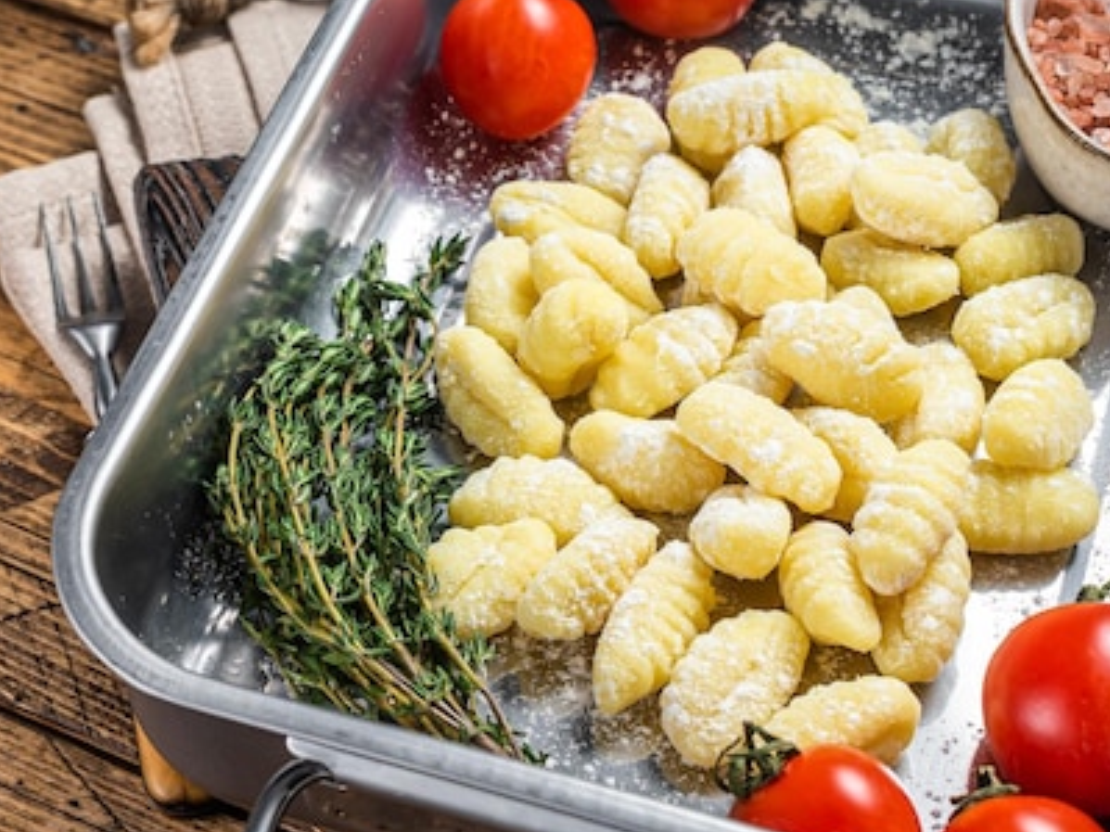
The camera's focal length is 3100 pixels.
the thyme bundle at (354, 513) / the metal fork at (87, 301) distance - 118 millimeters
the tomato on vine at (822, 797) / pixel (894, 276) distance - 143 millimeters
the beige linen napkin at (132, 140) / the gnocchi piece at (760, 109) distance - 166 millimeters
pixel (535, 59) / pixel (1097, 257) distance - 137 millimeters
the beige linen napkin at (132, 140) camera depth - 786 millimeters
